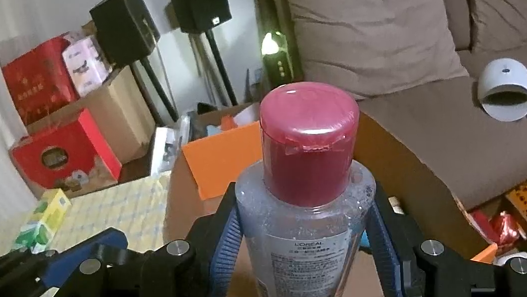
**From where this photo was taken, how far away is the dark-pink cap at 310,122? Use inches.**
Around 2.9 in.

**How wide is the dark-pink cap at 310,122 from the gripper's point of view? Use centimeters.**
My estimate is 2.4 cm.

